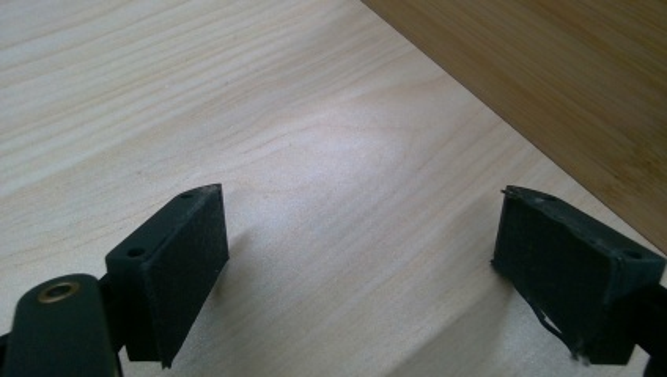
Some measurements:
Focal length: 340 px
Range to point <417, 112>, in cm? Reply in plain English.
The z-distance from the camera to point <417, 112> is 12.9 centimeters.
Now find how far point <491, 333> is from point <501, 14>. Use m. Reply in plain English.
The distance of point <501, 14> from point <491, 333> is about 0.098 meters.
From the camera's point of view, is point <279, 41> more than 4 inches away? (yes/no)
Yes.
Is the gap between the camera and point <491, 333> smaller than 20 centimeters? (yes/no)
Yes.
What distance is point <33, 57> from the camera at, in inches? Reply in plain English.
The distance between the lens and point <33, 57> is 5.6 inches.
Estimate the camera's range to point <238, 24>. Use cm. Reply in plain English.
The depth of point <238, 24> is 15.2 centimeters.
